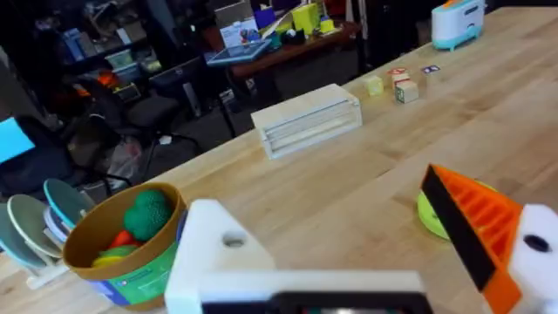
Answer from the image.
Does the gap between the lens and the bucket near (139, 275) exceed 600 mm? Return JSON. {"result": false}
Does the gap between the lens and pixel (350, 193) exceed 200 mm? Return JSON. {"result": true}
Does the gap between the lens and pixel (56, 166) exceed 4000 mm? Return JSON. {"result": false}
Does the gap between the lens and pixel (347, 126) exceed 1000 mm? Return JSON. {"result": false}
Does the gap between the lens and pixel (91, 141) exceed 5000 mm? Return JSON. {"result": false}
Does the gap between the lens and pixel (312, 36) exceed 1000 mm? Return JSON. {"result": true}
